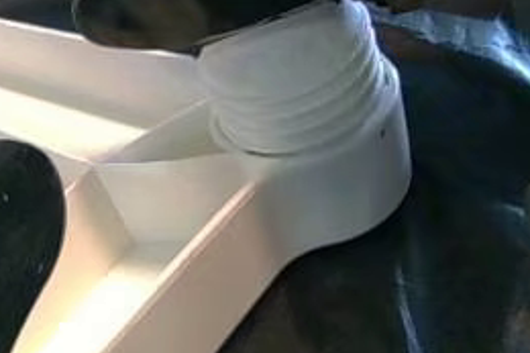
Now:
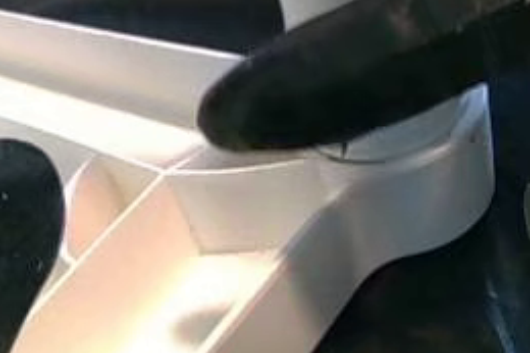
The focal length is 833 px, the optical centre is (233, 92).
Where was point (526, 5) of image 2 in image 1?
moved
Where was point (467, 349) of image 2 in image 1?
[372, 333]
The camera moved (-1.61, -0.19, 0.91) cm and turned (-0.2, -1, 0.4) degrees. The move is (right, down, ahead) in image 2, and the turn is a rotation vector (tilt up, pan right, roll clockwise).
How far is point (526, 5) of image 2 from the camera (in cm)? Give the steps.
In image 1: it moved, so can't triangulate
Depth ~ 15.4 cm
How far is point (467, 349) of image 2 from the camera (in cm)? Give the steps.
In image 1: (372, 333)
Lens distortion: small
Without the rotation = (372, 333) rotated by (0.2, 1, -0.4) degrees = (389, 330)
Shift in x = 389 - 467 = -78 px
Pixels from centre = 389 - 233 = 156 px
Depth = (focal length * move right - pixels from centre * move ahead) / shift = (833 * (-1.61) - 156 * 0.91) / (-78) = (-1341.13 - 141.96) / (-78) = -1483.09 / (-78) = 19.0 cm
